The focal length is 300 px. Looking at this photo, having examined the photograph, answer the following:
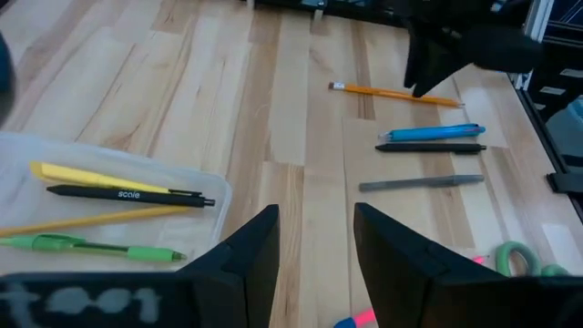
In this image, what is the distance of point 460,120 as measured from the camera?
0.390 meters

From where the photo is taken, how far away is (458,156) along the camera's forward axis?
1.170ft

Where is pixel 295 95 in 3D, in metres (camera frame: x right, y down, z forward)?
(0.002, -0.090, 0.370)

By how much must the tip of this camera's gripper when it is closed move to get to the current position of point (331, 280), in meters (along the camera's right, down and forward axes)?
(0.023, 0.080, 0.148)

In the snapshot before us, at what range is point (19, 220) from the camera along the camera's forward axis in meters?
0.242

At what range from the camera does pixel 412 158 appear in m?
0.344

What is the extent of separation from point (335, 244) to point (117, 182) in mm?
207

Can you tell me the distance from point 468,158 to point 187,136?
0.331 meters

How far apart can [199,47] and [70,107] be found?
0.167m

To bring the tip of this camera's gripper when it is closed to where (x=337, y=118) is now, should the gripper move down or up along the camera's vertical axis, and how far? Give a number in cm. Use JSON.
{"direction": "up", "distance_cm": 7.8}

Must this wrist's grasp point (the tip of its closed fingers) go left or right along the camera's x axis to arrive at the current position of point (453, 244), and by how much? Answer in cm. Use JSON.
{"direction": "right", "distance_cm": 14.9}

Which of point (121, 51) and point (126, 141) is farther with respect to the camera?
point (121, 51)

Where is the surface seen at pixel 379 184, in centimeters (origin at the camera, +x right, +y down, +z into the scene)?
(9.1, 1.9, 31.4)

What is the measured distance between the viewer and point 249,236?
7.8 centimetres

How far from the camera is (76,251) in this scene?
0.234 m

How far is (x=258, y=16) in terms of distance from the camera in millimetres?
447

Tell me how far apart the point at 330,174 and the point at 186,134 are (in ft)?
0.525

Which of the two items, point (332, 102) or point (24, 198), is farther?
point (332, 102)

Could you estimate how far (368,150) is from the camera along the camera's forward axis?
34.0cm

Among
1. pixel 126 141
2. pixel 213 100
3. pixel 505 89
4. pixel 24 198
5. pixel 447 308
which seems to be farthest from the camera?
pixel 505 89

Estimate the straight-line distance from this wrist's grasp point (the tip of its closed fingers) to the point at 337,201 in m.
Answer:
0.194

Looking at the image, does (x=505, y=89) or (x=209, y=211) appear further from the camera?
(x=505, y=89)

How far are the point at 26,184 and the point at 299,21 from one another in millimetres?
398

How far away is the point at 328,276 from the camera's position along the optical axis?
0.259m

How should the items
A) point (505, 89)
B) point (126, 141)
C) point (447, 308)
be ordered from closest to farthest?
point (447, 308) → point (126, 141) → point (505, 89)

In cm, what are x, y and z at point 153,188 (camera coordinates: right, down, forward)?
(-12.7, 1.9, 26.6)

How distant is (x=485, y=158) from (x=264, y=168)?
10.74 inches
